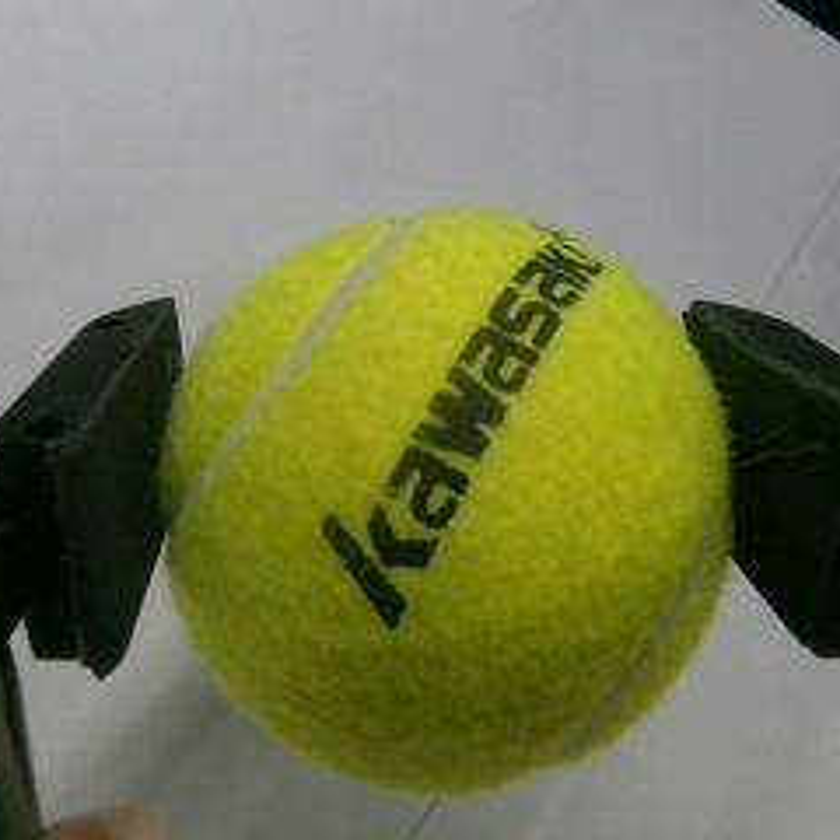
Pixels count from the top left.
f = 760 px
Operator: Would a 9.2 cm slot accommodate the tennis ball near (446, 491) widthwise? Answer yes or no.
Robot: Yes
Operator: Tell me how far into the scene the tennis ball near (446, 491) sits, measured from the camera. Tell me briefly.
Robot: 7.5 cm from the camera.
